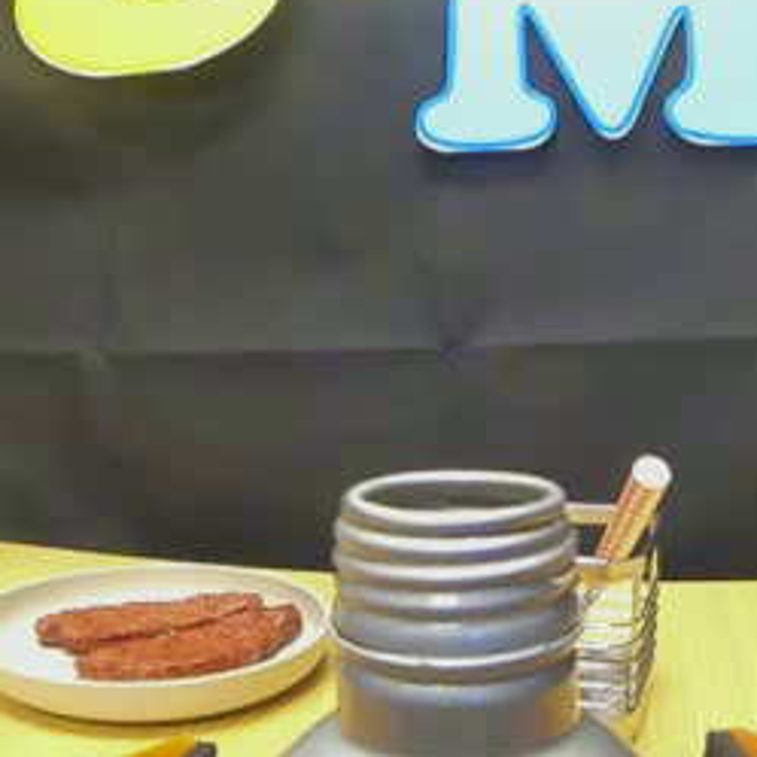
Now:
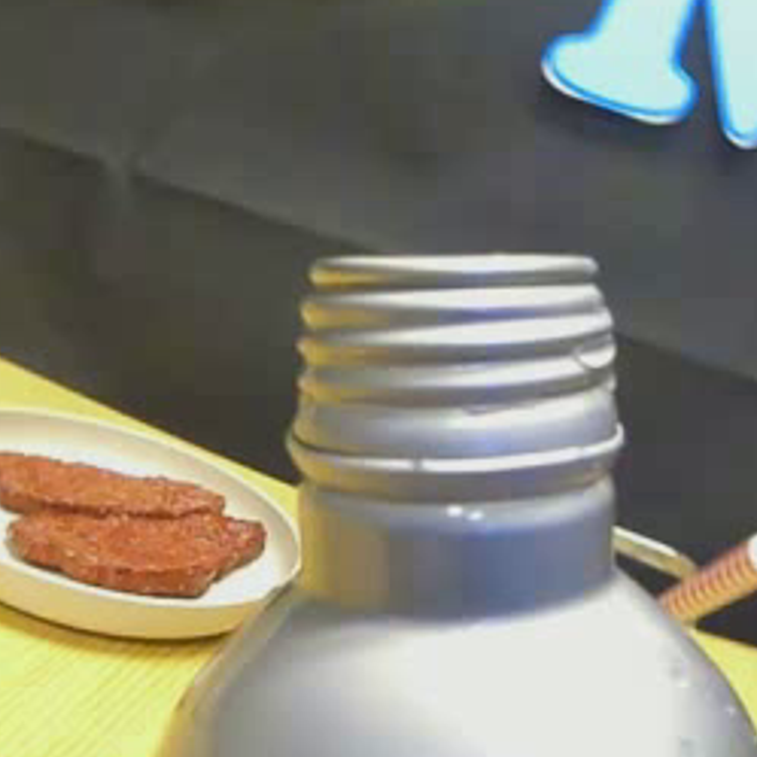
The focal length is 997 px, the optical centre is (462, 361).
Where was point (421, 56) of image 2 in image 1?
[308, 163]
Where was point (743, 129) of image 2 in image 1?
[611, 122]
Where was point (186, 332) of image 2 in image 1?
[194, 471]
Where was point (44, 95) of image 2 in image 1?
[3, 312]
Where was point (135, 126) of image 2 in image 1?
[94, 304]
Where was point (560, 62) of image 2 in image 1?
[430, 125]
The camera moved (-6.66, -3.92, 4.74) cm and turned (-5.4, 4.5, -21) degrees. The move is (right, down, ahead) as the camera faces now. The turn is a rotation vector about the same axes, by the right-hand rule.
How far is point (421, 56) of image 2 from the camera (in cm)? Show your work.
Match in image 1: (308, 163)
Lens distortion: too large to triangulate
Depth ≈ 69.4 cm
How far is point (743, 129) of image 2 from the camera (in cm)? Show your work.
Match in image 1: (611, 122)
Lens distortion: too large to triangulate
Depth ≈ 67.8 cm
